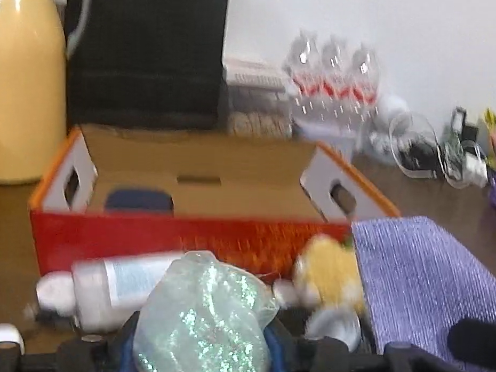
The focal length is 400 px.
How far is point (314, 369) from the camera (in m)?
0.086
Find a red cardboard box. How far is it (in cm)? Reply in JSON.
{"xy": [249, 199], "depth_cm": 50.9}
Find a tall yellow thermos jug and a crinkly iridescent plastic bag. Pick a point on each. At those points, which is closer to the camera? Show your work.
Tall yellow thermos jug: at (18, 57), depth ≈ 42.0 cm
Crinkly iridescent plastic bag: at (199, 346), depth ≈ 11.5 cm
Depths: 11.5 < 42.0
Closer to the camera: crinkly iridescent plastic bag
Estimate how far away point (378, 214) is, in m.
0.373
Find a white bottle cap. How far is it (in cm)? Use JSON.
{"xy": [56, 293], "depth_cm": 29.9}
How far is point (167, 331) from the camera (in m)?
0.118
